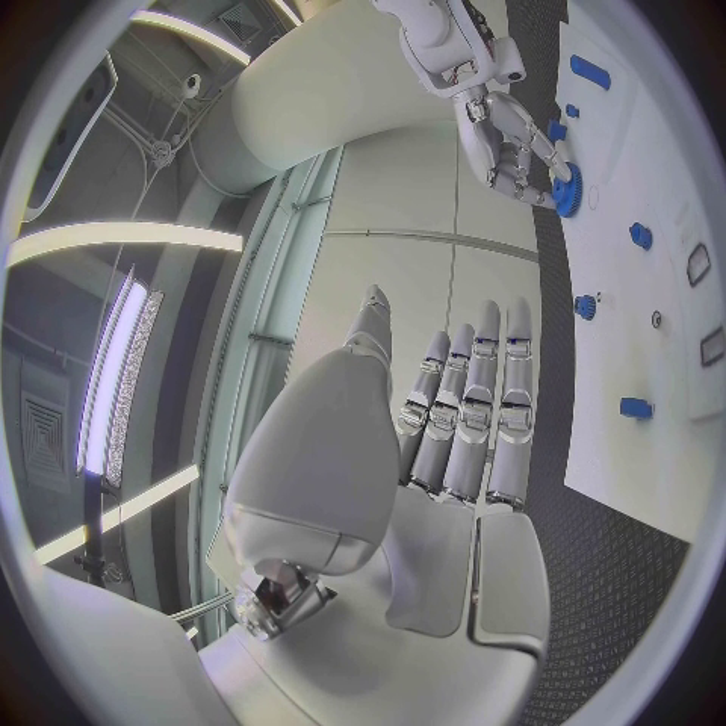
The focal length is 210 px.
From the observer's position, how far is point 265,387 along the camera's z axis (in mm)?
1777

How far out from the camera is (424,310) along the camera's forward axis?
952 millimetres

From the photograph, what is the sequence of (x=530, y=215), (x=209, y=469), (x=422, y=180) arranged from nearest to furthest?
(x=530, y=215) < (x=422, y=180) < (x=209, y=469)

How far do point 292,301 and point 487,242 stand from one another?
159.9cm

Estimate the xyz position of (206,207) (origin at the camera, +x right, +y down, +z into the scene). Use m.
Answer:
(-1.589, -1.268, 1.423)

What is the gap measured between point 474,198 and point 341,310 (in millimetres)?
916

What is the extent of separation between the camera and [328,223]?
1.266 metres

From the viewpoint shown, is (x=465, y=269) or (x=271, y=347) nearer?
(x=465, y=269)

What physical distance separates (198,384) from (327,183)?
2062mm

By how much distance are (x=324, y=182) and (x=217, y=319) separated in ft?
5.289

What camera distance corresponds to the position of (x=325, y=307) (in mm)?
1185

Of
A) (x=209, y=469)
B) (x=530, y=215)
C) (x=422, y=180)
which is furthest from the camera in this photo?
(x=209, y=469)

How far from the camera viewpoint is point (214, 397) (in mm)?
1530

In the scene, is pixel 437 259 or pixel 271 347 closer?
pixel 437 259

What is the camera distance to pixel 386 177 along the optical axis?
3.706 ft

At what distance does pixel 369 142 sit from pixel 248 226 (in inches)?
50.00

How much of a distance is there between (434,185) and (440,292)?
0.578 metres

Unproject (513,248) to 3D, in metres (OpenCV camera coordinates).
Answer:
(0.723, -0.469, 0.789)

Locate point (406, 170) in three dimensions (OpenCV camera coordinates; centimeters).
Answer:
(25.5, -102.5, 107.7)

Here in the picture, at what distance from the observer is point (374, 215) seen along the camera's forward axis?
1.134 metres

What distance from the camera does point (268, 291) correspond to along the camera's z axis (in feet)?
6.244

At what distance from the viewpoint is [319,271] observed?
124.5 cm

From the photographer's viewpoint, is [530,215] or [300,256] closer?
[530,215]
